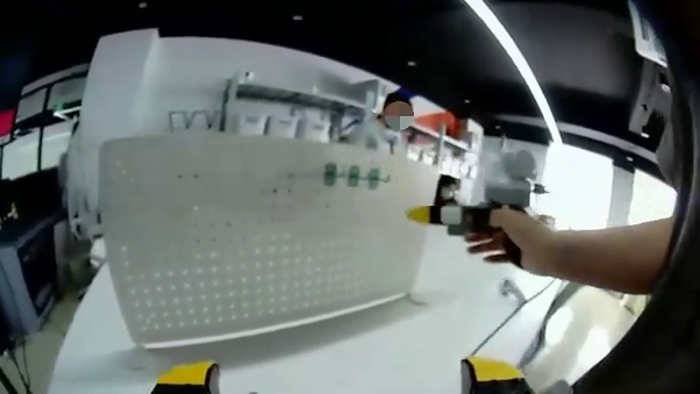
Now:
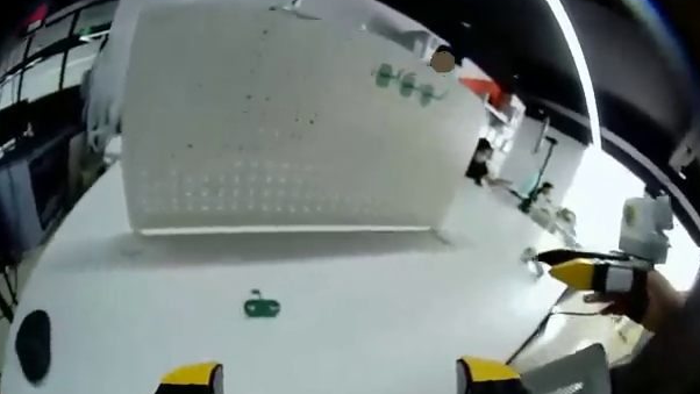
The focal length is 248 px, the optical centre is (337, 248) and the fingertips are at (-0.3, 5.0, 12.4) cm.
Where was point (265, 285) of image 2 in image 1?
[260, 387]
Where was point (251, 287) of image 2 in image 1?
[249, 391]
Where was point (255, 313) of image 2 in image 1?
out of view
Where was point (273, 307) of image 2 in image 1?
out of view
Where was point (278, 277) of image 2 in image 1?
[271, 376]
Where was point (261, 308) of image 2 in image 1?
out of view
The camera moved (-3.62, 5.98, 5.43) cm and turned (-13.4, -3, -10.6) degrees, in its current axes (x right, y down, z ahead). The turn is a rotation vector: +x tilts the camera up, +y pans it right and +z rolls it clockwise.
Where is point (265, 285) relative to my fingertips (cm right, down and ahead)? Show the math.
In image 1: (260, 387)
Lens distortion: too large to triangulate
Estimated depth ≈ 32.7 cm
Right of the camera ≈ -9.9 cm
Down from the camera ≈ 5.1 cm
Offset = (right, down, depth) - fingertips = (-9.9, 5.1, 32.7) - (-0.3, 5.0, 12.4) = (-9.6, 0.1, 20.3) cm
If I closed now, would that point be between the fingertips? no
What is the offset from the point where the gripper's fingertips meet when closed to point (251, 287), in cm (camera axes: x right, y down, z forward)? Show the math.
In image 1: (249, 391)
Lens distortion: too large to triangulate
Estimated depth ≈ 31.7 cm
Right of the camera ≈ -11.6 cm
Down from the camera ≈ 5.3 cm
Offset = (right, down, depth) - fingertips = (-11.6, 5.3, 31.7) - (-0.3, 5.0, 12.4) = (-11.3, 0.3, 19.3) cm
If I closed now, would that point be between the fingertips? no
